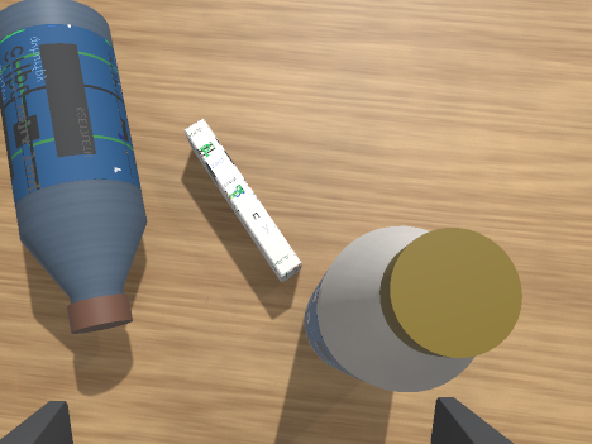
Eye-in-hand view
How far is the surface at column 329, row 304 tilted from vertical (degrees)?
22 degrees
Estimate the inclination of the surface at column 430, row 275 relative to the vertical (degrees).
90 degrees
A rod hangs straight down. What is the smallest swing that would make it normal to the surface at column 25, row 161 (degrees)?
26 degrees
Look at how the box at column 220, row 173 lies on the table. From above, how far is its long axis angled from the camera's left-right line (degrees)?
56 degrees
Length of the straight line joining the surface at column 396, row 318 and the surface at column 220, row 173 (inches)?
7 inches
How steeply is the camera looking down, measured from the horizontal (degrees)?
77 degrees
